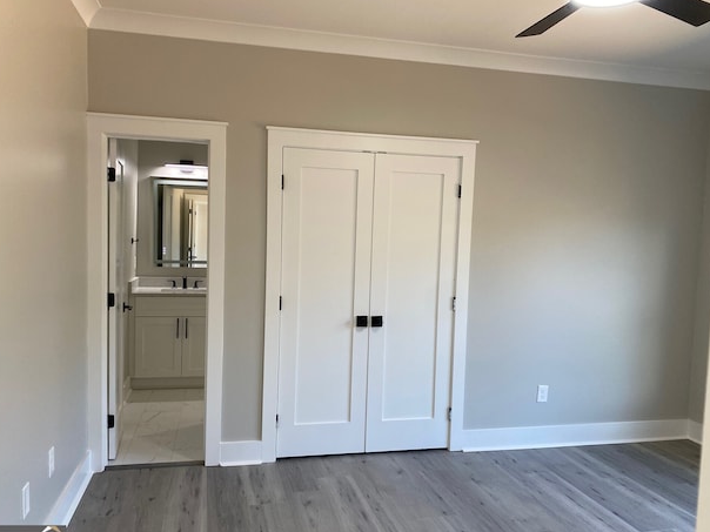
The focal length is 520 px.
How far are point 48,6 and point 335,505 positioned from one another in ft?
9.32

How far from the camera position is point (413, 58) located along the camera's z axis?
3455 mm

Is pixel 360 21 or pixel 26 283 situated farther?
pixel 360 21

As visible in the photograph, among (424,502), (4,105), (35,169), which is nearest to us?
(4,105)

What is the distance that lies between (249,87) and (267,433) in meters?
2.23

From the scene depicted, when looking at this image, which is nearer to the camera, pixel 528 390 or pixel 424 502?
pixel 424 502

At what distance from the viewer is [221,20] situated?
3.12 m

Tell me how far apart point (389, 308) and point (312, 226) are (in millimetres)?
775

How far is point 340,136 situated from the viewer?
3.39 meters

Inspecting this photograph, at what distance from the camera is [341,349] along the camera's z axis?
11.5 ft

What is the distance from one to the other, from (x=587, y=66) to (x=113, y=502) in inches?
162

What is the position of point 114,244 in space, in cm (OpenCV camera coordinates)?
(-152, -13, 329)

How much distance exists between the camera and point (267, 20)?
10.2 ft

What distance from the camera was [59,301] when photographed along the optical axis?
253 centimetres

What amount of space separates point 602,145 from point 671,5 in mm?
1937

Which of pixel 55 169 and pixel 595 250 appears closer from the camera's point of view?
pixel 55 169

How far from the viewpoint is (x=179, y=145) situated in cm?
524

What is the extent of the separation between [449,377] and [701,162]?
8.43ft

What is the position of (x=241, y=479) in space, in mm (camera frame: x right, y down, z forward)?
(-691, 1304, 3156)

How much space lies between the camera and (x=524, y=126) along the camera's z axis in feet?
12.0

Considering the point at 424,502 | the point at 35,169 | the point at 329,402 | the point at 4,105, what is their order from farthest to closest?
the point at 329,402 → the point at 424,502 → the point at 35,169 → the point at 4,105

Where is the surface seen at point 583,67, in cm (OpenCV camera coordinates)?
(163, -141, 370)

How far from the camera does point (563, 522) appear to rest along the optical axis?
281 cm
